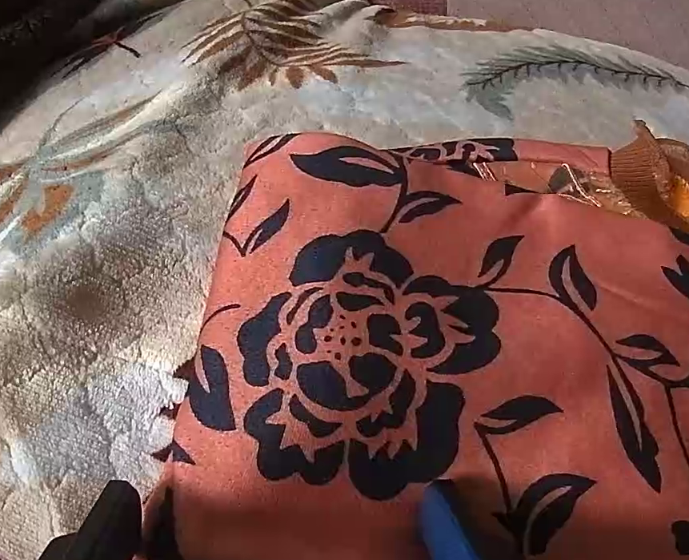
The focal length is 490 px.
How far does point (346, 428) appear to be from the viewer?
11.4cm

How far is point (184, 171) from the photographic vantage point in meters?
0.212

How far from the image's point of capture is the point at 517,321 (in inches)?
5.30

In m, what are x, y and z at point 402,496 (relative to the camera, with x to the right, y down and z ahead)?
(0.015, 0.051, 0.108)

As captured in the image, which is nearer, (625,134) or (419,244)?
(419,244)

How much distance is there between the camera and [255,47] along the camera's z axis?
29.2cm

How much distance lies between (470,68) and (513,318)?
0.219 metres

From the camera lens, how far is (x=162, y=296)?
0.550 ft

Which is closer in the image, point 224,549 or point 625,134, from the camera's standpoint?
point 224,549

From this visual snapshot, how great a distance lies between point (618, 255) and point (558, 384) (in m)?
0.062

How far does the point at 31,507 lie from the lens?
111 mm

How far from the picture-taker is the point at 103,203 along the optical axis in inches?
7.35

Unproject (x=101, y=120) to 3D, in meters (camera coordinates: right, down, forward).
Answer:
(-0.137, -0.098, 0.252)

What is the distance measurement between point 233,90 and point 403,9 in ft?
0.796

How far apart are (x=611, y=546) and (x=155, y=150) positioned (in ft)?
0.770

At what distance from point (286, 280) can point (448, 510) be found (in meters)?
0.077

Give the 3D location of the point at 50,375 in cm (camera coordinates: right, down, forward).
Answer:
(-9.5, 2.9, 13.7)

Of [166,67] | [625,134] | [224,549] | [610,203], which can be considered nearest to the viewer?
[224,549]

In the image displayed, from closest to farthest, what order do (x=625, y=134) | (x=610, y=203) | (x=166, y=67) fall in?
(x=610, y=203)
(x=625, y=134)
(x=166, y=67)

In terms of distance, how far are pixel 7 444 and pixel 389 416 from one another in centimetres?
11.7

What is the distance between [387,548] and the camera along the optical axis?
0.100 m

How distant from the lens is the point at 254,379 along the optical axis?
0.121m

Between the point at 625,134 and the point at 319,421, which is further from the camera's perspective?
the point at 625,134
